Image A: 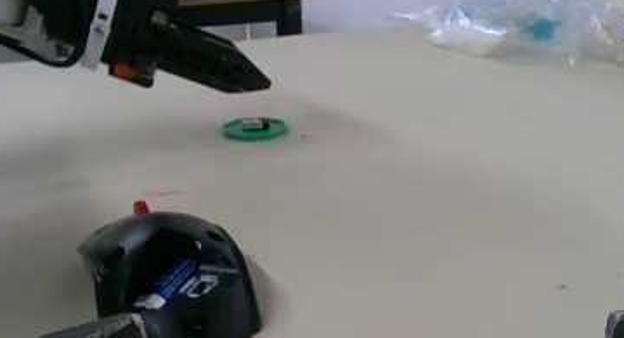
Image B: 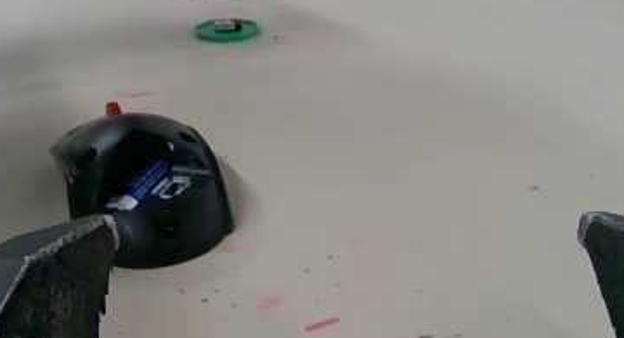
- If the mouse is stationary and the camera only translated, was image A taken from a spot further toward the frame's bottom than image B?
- no
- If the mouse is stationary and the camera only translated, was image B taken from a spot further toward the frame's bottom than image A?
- yes
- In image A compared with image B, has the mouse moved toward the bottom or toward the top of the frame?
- toward the bottom
